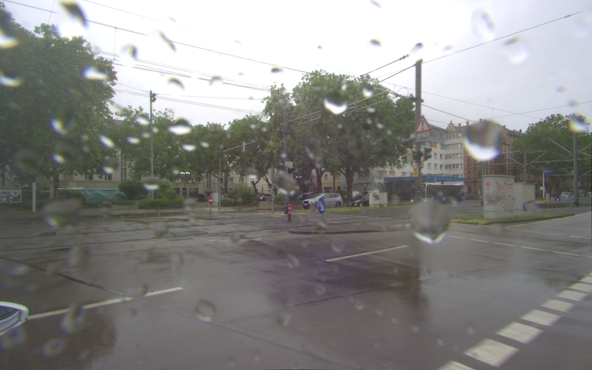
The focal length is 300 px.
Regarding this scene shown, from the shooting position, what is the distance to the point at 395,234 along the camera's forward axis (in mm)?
10307

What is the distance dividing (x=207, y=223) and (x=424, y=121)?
415 inches

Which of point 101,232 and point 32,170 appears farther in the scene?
point 32,170

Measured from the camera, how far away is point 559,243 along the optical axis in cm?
914

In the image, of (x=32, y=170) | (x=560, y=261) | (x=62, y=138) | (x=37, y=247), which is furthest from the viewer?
(x=32, y=170)

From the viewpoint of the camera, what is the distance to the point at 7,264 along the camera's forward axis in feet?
20.0

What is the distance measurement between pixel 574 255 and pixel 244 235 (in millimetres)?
9039

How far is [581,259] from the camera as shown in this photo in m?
7.03

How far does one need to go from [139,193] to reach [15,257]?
1671 inches

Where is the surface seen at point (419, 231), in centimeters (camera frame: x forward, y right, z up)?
(1118, 456, -145)

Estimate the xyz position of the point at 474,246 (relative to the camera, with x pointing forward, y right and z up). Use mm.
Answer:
(8398, 4941, -1487)

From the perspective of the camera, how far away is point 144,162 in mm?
54279

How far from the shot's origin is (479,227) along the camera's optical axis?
12367 millimetres

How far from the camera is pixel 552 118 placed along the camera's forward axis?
258 feet

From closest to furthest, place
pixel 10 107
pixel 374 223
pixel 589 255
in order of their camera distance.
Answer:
pixel 589 255, pixel 374 223, pixel 10 107

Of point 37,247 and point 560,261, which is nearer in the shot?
point 560,261

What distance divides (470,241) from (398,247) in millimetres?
2728

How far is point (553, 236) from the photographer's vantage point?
10468 mm

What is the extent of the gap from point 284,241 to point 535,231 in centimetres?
1004

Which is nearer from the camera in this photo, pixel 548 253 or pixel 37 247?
pixel 548 253

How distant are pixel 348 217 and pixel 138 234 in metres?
11.3

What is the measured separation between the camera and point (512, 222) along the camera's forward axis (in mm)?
14173

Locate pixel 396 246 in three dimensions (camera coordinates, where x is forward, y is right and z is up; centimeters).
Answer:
(834, 275, -147)
